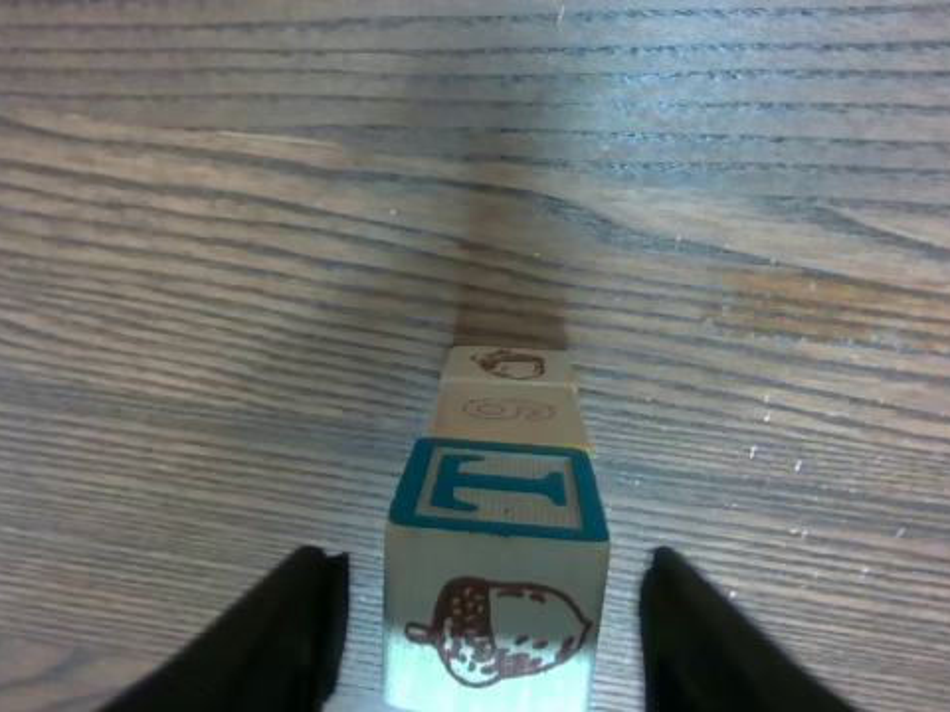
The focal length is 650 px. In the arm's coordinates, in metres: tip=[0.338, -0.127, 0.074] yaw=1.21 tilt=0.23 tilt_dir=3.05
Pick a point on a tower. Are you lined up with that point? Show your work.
Tower: at (493, 493)
Going straight down, the gripper lands at: (464, 585)
Offset right in the picture ≈ 0.004 m
Offset up in the picture ≈ 0.013 m
Picture right, in the arm's axes = (cos(yaw), sin(yaw)) = (cos(1.21), sin(1.21)) = (0.353, 0.936)
Picture up, in the arm's axes = (-sin(yaw), cos(yaw)) = (-0.936, 0.353)
Move = offset right * picture right + offset up * picture up = 0.004 * (0.353, 0.936) + 0.013 * (-0.936, 0.353) = (-0.011, 0.008) m
Goal = tip + move = (0.338, -0.127) + (-0.011, 0.008) = (0.327, -0.119) m
Length of the move = sqrt((-0.011)^2 + 0.008^2) = 0.014 m
Lined up (within 0.02 m)? 0.014 < 0.02, so yes
